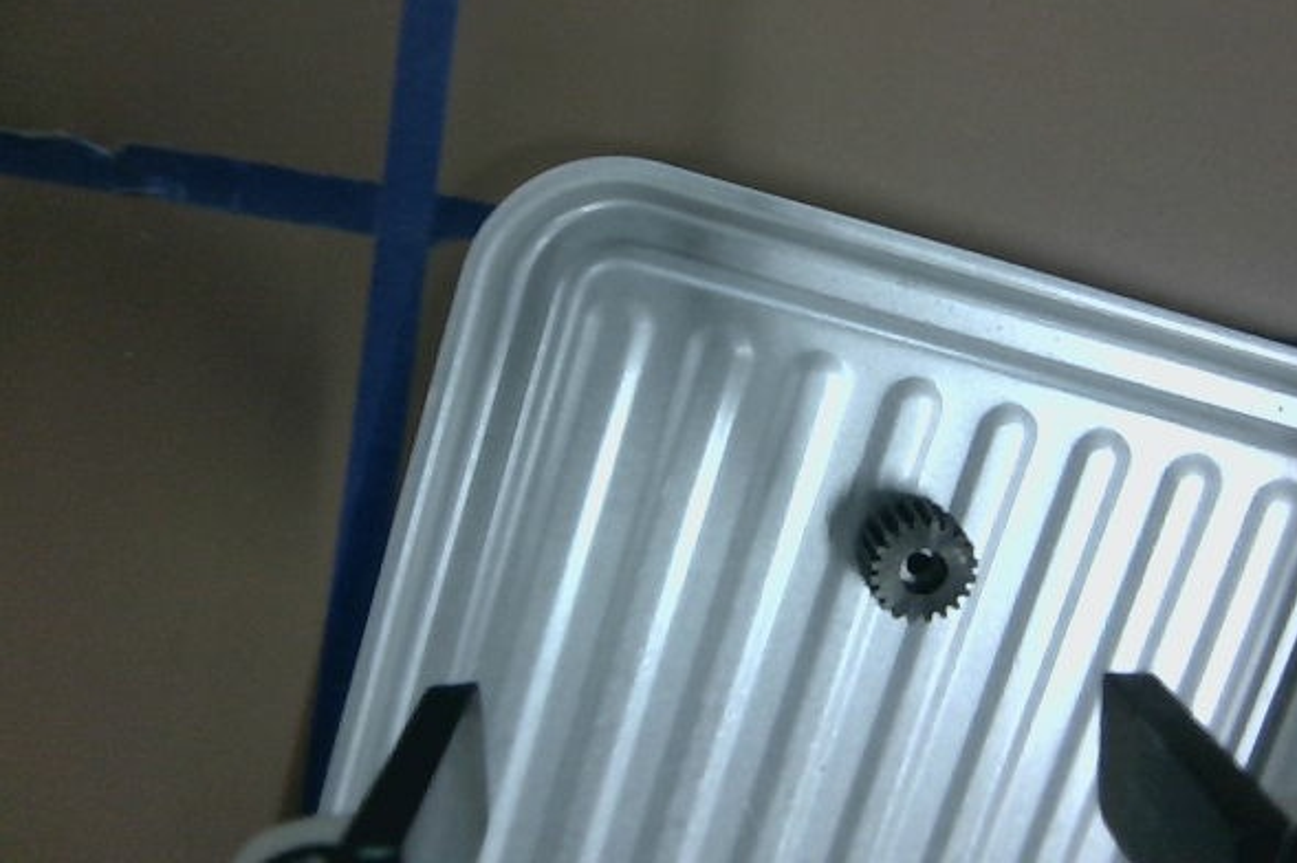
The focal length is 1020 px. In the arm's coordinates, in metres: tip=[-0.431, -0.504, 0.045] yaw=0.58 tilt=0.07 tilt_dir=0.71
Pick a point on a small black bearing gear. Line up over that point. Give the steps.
Small black bearing gear: pixel (917, 560)
Going straight down, the gripper lands at: (753, 598)
Gap right in the picture ≈ 0.031 m
Gap up in the picture ≈ 0.009 m
Picture right, in the arm's axes = (cos(yaw), sin(yaw)) = (cos(0.58), sin(0.58)) = (0.836, 0.548)
Picture up, in the arm's axes = (-sin(yaw), cos(yaw)) = (-0.548, 0.836)
Move = gap right * picture right + gap up * picture up = 0.031 * (0.836, 0.548) + 0.009 * (-0.548, 0.836) = (0.021, 0.025) m
Goal = tip + move = (-0.431, -0.504) + (0.021, 0.025) = (-0.410, -0.479) m
Distance to move = sqrt(0.021^2 + 0.025^2) = 0.033 m
Lined up to begin with (within 0.02 m)? 0.033 >= 0.02, so no
